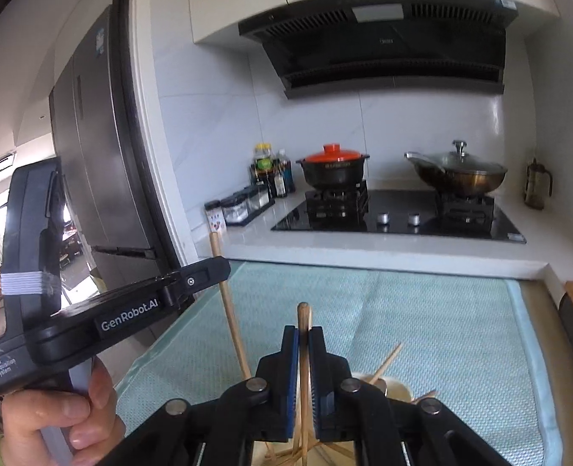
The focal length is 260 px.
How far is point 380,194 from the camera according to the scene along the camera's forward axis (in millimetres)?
968

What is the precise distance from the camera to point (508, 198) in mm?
770

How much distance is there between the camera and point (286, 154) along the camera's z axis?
3.921 ft

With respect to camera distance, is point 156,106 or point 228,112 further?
point 228,112

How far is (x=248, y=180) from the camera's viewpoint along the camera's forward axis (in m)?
1.123

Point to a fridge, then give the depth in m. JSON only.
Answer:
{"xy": [90, 161], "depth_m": 0.889}

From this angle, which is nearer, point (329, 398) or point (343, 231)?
point (329, 398)

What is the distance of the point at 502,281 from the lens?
0.438 m

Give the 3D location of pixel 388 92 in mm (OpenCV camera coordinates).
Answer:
(399, -587, 898)

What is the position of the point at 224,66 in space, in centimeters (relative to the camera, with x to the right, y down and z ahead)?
(-26.8, -70.8, 91.5)

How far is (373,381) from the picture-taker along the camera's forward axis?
210 mm

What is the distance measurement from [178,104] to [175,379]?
31.13 inches

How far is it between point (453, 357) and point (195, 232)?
2.659 feet

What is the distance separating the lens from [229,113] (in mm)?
982

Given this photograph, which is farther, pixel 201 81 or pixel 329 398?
pixel 201 81

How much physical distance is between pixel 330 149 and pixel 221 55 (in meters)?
0.638

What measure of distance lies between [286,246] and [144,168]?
506 mm

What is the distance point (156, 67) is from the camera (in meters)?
0.626
